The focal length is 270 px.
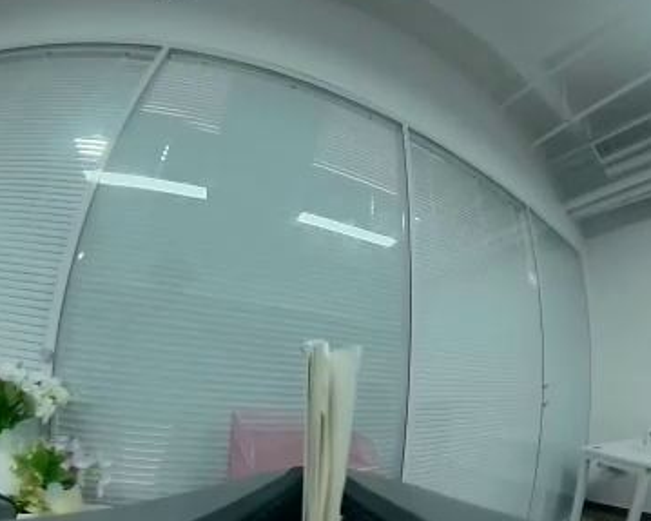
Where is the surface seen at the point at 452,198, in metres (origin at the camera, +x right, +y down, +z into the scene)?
(0.688, -0.354, 1.454)

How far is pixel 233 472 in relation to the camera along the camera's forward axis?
515 millimetres

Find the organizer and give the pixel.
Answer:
(263, 445)

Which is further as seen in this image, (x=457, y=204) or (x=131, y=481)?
(x=457, y=204)

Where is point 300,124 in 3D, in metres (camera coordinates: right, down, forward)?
(-0.099, -0.562, 1.108)

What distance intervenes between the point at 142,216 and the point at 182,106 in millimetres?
484

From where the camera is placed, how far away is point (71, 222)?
61.4 cm

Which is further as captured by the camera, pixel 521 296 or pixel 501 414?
pixel 521 296

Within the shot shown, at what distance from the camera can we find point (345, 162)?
1135mm

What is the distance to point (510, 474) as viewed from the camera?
1029 millimetres

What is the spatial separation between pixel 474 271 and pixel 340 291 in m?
0.832

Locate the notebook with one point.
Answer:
(327, 405)

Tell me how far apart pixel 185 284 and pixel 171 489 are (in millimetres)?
557

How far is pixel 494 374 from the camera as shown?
1160mm

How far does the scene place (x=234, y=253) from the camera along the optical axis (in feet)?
2.611

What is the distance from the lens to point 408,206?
1.211m

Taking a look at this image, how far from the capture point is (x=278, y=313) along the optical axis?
0.785m

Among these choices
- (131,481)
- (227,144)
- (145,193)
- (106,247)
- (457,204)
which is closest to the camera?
(131,481)

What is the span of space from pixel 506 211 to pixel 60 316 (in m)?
2.371
